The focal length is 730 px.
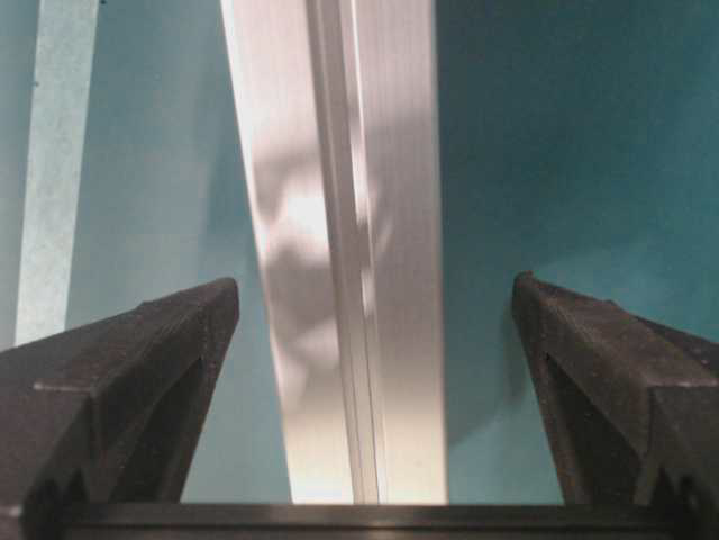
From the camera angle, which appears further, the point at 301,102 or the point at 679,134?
the point at 679,134

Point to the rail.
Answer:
(338, 225)

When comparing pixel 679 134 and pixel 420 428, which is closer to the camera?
pixel 420 428

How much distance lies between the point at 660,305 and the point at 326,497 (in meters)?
0.105

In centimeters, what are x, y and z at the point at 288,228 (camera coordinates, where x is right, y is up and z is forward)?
(-1.0, 0.7, 10.5)

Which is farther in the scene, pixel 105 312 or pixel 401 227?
pixel 105 312

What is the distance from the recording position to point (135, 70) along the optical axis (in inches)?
6.10

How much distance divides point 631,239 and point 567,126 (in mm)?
34

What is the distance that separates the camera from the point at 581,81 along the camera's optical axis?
163mm

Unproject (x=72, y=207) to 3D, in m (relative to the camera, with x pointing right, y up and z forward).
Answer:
(-0.064, 0.017, 0.166)

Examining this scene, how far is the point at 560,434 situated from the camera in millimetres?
136

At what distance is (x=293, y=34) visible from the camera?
107 millimetres

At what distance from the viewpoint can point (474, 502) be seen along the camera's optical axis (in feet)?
0.694

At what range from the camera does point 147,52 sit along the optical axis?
154 mm

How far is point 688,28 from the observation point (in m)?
0.160

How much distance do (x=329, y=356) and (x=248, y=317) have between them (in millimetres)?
70

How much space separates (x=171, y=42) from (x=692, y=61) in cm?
11.5

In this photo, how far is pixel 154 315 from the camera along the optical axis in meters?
0.122
